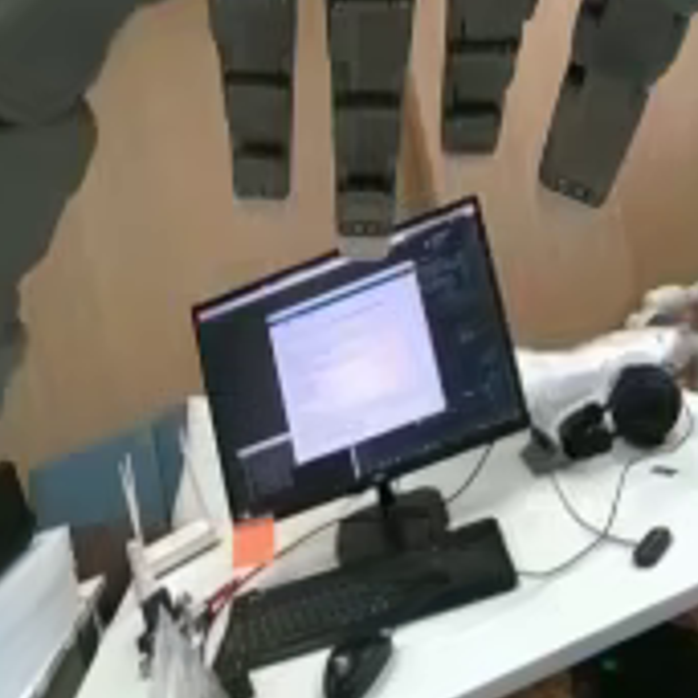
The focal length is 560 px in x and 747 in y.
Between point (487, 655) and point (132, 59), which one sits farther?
point (132, 59)

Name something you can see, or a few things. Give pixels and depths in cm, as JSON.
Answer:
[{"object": "tan wall", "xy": [128, 214], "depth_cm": 250.4}]

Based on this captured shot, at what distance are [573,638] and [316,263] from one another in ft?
1.958

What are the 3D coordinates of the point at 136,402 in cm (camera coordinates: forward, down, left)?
(254.4, 18.2, 97.2)

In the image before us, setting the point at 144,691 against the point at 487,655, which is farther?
the point at 144,691

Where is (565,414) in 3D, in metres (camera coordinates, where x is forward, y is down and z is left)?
(1.091, 0.094, -0.417)

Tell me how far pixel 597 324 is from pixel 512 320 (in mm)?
401

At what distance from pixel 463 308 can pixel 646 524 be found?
1.236 feet

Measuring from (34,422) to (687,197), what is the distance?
324.2 cm

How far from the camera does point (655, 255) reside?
2793 millimetres

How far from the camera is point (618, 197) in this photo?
9.045 feet

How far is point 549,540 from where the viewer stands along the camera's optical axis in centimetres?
83.9

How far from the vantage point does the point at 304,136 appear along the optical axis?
2578mm

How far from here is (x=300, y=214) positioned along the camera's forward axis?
259.6 centimetres

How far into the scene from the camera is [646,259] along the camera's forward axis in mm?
2788

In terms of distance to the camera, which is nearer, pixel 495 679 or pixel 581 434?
pixel 495 679

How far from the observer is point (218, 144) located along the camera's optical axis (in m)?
2.531

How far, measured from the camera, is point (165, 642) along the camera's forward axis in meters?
0.654
